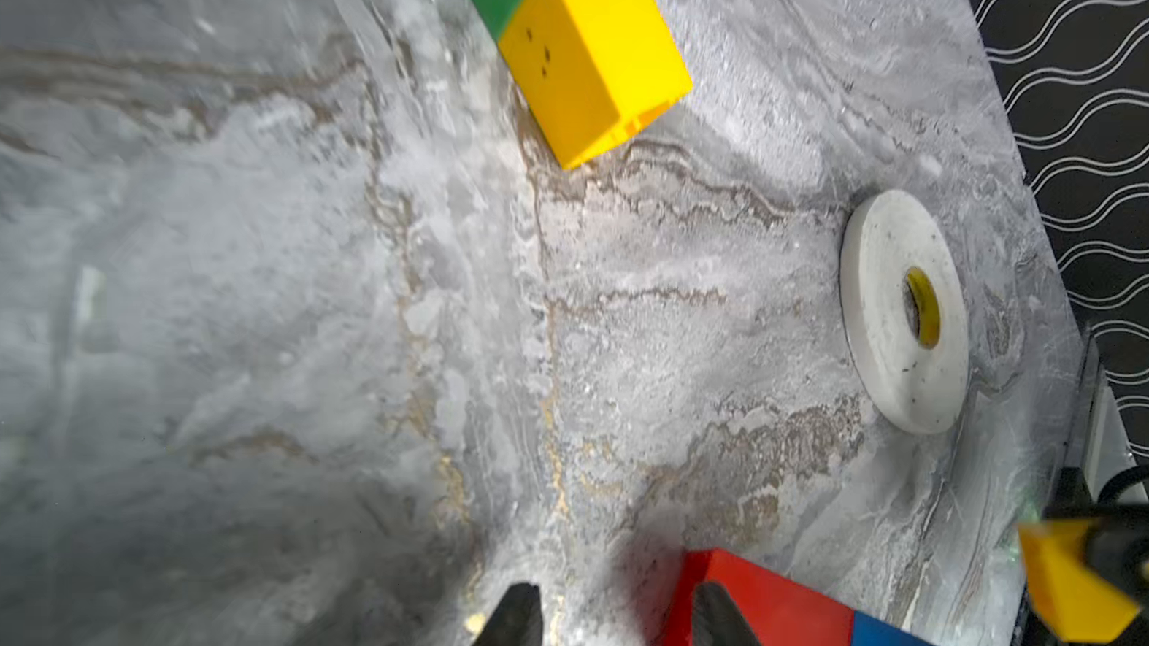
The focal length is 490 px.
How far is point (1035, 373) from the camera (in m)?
0.383
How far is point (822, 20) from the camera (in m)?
0.262
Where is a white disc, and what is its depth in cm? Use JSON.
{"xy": [917, 379], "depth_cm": 24.5}
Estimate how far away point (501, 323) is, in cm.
13.0
